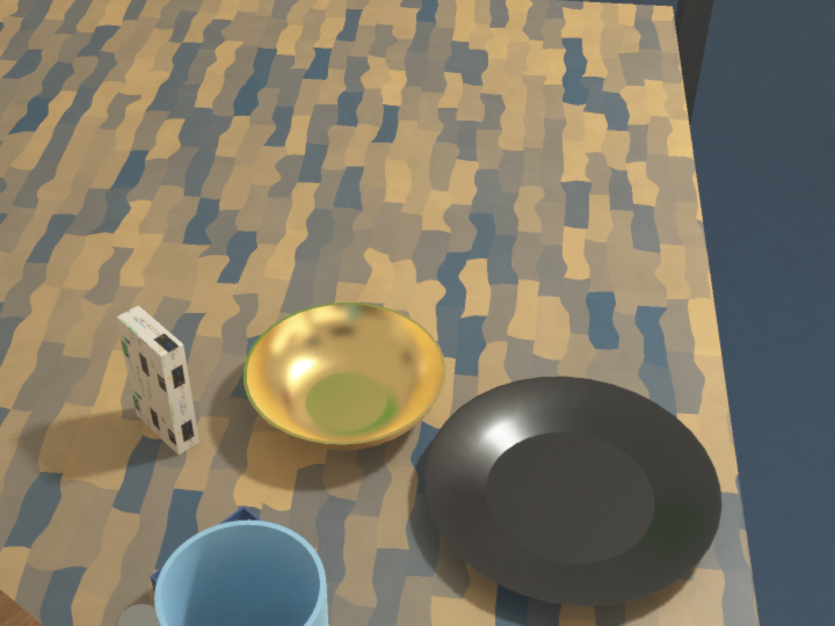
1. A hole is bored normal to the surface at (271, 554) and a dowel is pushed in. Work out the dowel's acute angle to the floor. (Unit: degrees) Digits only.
0
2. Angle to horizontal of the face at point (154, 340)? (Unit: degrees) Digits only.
1
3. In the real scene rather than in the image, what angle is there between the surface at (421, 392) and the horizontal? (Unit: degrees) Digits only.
42
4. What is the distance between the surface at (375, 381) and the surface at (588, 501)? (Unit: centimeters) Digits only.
22.6
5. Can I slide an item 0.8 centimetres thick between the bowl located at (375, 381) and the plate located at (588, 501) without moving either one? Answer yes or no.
yes
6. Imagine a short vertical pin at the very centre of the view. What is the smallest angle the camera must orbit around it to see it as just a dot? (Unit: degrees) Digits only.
48
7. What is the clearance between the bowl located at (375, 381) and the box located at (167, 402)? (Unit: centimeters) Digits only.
4.6
